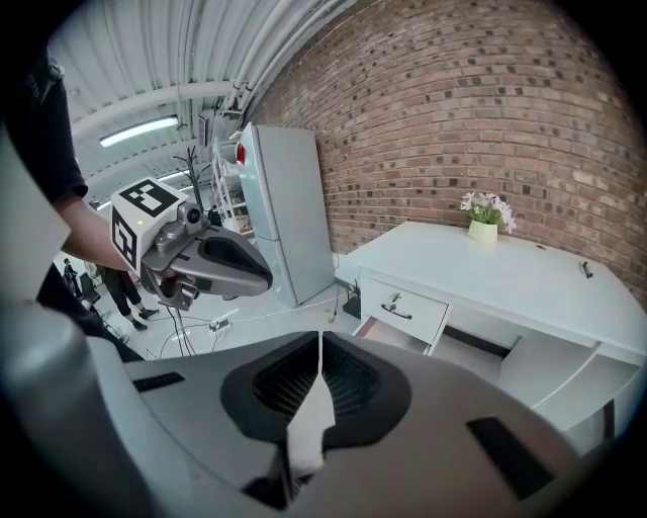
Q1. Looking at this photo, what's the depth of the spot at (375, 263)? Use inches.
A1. The spot at (375, 263) sits 18.3 in from the camera.

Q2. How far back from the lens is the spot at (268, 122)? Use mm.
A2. The distance from the camera to the spot at (268, 122) is 1630 mm.

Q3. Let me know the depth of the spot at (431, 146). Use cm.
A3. The depth of the spot at (431, 146) is 61.7 cm.

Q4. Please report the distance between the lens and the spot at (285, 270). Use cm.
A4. The z-distance from the camera to the spot at (285, 270) is 124.8 cm.

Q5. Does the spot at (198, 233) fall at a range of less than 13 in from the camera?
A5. Yes

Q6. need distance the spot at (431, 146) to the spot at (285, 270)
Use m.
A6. A string stretched from the spot at (431, 146) to the spot at (285, 270) would measure 1.304 m.

